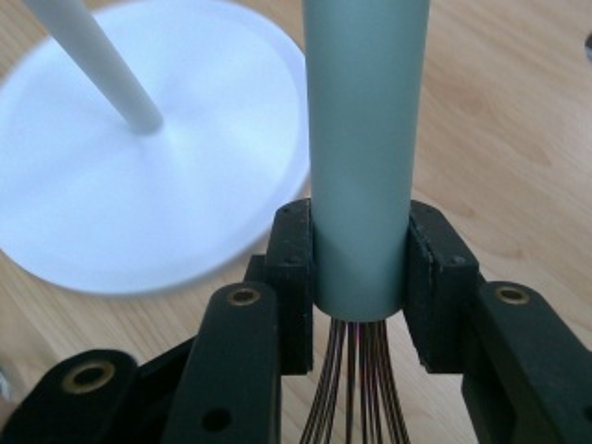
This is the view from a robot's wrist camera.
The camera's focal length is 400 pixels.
**What is the distance between the camera and the grey-green handle at column 365, row 158? (Unit: metres)**
Somewhere near 0.078 metres.

**Next: depth of the spot at column 552, row 74 minus depth of the spot at column 493, row 361. (Unit: metres)**
0.184 metres more distance.

**Distance between the grey-green handle at column 365, row 158 and the spot at column 443, row 143 please
(Unit: metres)**
Looks like 0.178 metres.

